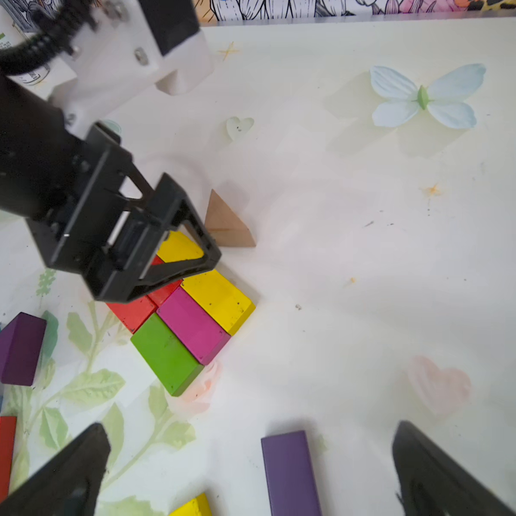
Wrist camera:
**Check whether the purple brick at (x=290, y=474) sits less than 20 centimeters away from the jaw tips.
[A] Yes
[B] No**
A

